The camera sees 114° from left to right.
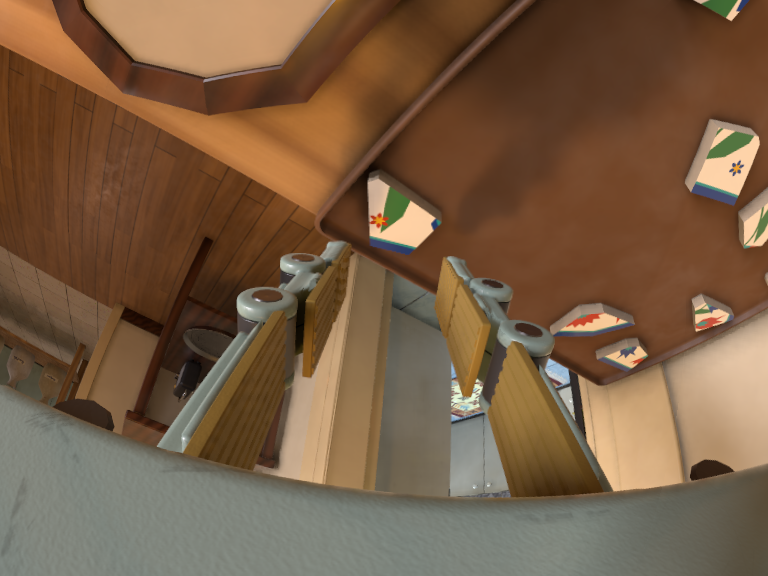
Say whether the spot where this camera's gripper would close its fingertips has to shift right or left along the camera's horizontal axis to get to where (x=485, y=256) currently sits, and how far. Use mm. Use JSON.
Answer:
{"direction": "right", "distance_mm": 73}

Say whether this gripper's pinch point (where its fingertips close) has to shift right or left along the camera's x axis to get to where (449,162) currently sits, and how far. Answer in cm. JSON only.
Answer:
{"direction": "right", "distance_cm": 3.5}

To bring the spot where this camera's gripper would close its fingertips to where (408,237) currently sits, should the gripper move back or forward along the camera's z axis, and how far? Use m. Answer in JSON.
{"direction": "forward", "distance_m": 0.062}

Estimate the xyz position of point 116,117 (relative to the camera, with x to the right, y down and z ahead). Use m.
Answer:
(-0.869, -0.554, 0.955)

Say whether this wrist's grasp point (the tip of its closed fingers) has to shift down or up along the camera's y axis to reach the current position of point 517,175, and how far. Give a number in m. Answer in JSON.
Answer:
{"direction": "up", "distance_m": 0.072}

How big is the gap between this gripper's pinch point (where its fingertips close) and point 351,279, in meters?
1.128

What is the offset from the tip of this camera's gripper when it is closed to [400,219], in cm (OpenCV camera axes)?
(0.6, -4.6, 4.9)

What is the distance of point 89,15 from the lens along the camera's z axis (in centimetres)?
13.1

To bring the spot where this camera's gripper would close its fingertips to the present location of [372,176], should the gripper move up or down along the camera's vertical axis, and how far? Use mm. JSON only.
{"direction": "up", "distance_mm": 69}

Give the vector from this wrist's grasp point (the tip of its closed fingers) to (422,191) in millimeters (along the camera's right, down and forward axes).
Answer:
(20, -64, 43)

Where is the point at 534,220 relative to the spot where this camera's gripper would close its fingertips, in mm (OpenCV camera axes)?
(100, -48, 53)

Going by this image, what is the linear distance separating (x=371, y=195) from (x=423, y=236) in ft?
0.158

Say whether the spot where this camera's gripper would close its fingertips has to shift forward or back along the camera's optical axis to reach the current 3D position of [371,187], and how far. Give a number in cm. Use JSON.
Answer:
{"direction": "forward", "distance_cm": 2.9}

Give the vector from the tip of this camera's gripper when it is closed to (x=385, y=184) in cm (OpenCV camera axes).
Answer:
(-0.4, -6.4, 2.7)

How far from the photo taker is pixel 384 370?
4.067 ft

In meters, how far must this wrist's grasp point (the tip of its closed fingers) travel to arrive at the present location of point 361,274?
1.155

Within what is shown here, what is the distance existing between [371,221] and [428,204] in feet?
0.129

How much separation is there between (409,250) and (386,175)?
2.42 inches

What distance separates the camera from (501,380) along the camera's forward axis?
12.3 centimetres

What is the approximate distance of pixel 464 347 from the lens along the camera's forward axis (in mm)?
150
